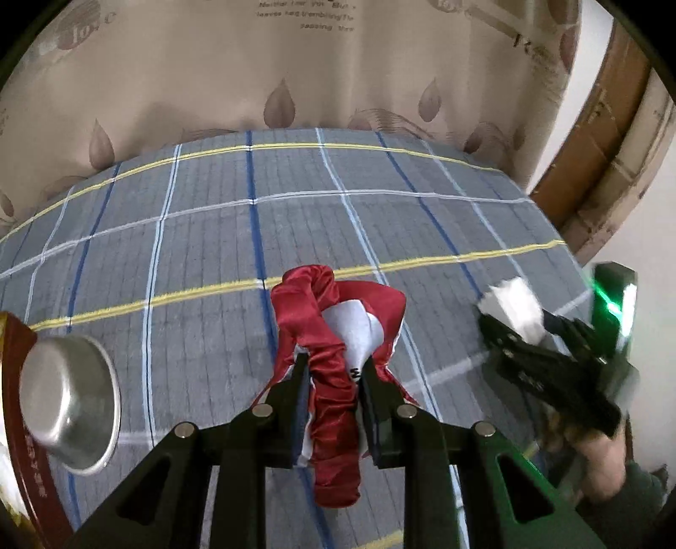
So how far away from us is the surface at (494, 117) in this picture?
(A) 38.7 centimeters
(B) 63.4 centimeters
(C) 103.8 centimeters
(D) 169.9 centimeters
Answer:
(A)
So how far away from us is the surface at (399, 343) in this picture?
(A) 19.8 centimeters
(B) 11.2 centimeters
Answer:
(A)
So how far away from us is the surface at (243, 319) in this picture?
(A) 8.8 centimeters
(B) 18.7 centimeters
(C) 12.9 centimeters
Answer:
(B)
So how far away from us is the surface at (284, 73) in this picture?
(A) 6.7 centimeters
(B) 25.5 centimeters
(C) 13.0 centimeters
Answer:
(B)
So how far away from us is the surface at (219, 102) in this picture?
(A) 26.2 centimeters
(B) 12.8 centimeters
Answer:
(A)
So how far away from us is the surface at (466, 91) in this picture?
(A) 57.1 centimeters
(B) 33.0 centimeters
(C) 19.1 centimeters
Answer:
(B)
